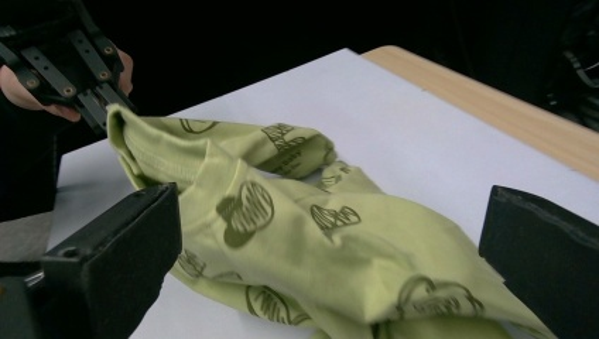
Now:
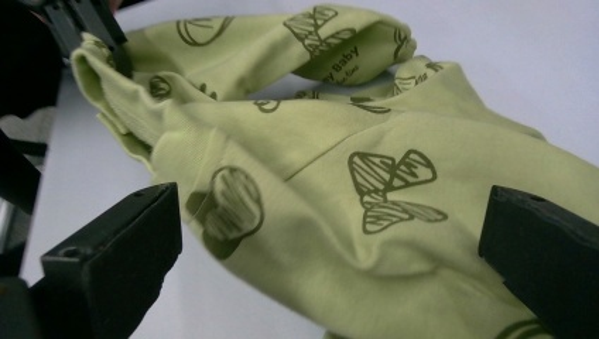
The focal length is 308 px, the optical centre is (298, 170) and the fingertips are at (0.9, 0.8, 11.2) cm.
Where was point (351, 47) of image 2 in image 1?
[296, 150]
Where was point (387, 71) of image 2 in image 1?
[320, 168]
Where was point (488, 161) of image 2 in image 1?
[388, 214]
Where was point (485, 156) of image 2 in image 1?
[386, 211]
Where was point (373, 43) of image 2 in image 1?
[311, 149]
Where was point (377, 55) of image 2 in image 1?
[314, 157]
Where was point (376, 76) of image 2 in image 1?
[311, 172]
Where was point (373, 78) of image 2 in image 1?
[309, 173]
